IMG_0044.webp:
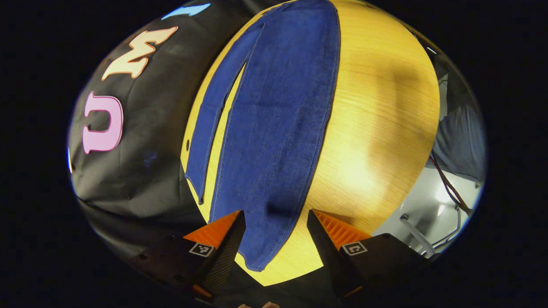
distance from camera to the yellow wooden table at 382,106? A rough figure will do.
Around 4 inches
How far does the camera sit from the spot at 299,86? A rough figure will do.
Around 6 inches
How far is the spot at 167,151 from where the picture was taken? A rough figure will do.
Around 20 inches
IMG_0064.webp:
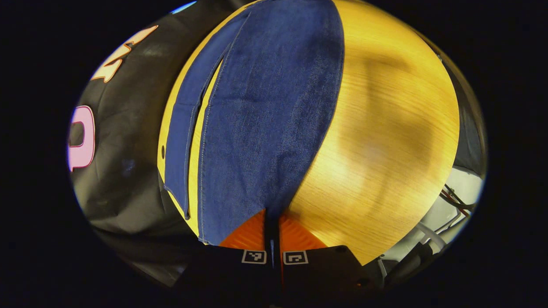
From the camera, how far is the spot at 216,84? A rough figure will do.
Around 7 inches
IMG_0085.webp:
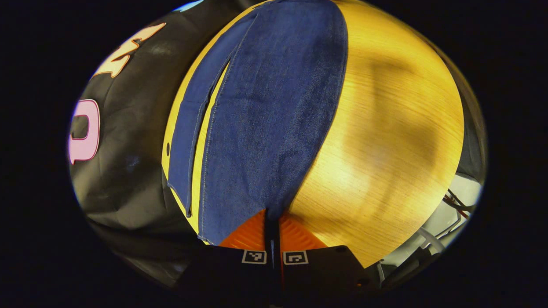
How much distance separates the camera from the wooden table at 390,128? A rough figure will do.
Around 3 inches
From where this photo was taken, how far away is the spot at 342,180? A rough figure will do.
Around 4 inches
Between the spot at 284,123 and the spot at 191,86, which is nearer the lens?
The spot at 284,123
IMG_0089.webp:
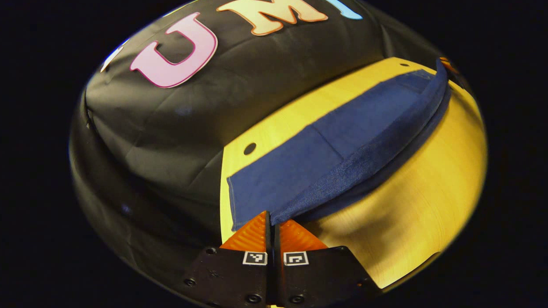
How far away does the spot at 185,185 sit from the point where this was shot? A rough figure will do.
Around 24 inches
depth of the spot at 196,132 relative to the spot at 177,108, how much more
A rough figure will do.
Around 4 inches
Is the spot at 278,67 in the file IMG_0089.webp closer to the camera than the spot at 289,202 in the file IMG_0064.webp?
No
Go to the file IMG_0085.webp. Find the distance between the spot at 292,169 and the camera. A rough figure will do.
Around 5 inches
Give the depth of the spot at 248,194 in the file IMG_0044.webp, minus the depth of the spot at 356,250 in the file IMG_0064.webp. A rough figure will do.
5 inches
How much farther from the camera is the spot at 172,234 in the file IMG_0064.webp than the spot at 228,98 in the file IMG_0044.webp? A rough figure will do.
5 inches
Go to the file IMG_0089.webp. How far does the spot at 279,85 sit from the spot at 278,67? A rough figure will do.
Around 3 inches
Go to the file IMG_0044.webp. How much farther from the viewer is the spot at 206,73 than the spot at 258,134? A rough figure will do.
Around 12 inches
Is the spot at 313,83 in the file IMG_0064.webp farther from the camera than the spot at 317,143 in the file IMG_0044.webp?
No
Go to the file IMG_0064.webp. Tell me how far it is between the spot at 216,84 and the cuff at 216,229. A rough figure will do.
Around 11 inches
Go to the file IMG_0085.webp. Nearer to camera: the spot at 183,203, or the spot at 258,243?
The spot at 258,243
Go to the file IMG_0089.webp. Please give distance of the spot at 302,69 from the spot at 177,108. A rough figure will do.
Around 18 inches
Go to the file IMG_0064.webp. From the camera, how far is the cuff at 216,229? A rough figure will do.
Around 8 inches
